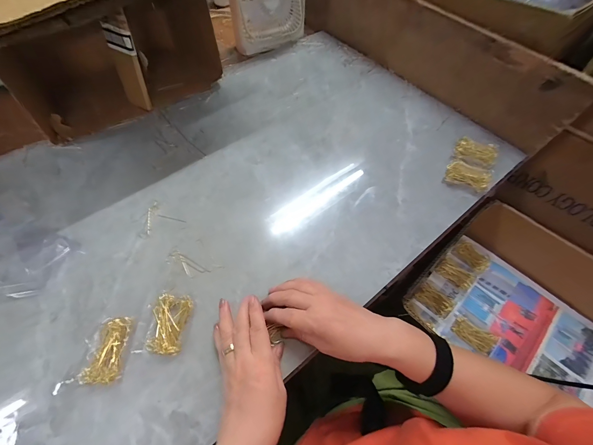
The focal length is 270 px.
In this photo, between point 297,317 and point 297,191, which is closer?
point 297,317

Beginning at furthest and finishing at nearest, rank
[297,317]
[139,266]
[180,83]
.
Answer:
1. [180,83]
2. [139,266]
3. [297,317]

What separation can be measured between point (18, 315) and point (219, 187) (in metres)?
0.319

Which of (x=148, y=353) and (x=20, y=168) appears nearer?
(x=148, y=353)

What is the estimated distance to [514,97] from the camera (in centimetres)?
50.0

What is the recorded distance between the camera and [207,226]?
0.423m

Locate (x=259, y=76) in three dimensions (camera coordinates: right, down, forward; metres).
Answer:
(-0.088, -0.349, 0.638)

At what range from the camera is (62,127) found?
1.702 feet

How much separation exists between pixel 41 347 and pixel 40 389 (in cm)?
5.0

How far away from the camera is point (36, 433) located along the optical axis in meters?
0.290

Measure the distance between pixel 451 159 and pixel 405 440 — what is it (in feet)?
1.491

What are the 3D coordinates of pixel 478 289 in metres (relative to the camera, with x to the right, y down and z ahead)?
(0.402, 0.149, 0.590)

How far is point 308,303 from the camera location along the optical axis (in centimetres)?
32.1

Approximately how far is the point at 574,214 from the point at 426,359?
1.769 feet

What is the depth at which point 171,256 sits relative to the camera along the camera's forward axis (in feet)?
1.288

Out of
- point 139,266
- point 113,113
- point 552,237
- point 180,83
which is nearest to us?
point 139,266

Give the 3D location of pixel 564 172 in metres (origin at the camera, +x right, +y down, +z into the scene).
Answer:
(0.583, -0.109, 0.582)

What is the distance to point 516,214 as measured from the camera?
546 mm

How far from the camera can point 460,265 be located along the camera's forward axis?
1.979 ft

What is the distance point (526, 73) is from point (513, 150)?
139 mm

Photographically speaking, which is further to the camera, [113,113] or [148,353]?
[113,113]

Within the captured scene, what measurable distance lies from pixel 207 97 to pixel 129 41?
161 mm

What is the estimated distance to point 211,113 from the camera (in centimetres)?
56.8
